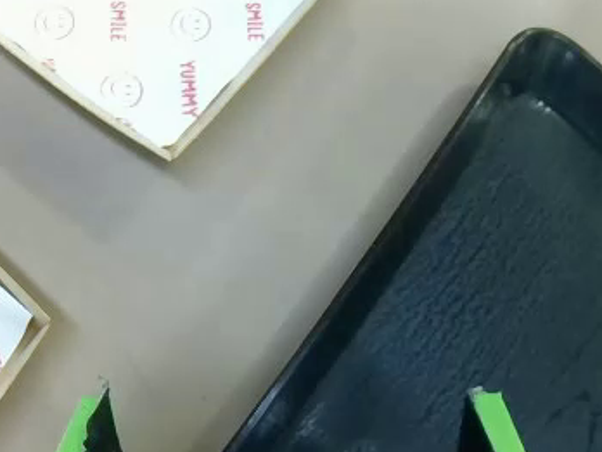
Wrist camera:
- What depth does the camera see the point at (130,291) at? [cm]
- 24.1cm
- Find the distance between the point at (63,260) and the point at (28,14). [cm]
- 11.2cm
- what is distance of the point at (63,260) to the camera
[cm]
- 23.8cm
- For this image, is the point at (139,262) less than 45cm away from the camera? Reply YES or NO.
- YES
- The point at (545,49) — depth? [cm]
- 27.0cm
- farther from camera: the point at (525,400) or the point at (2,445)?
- the point at (525,400)
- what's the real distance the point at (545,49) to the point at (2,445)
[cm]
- 29.2cm
